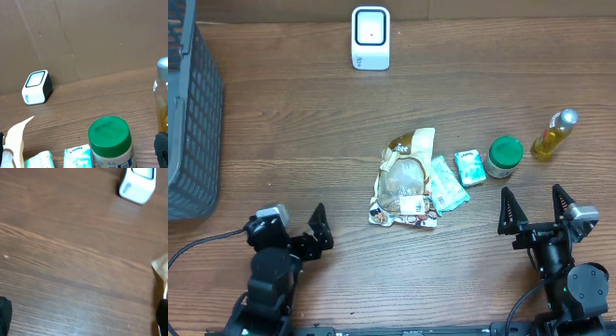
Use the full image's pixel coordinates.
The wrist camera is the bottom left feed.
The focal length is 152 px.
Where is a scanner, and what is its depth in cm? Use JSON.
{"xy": [137, 184], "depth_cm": 40.4}
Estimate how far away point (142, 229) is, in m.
0.368
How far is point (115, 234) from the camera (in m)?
0.321
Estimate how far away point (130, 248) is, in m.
0.311
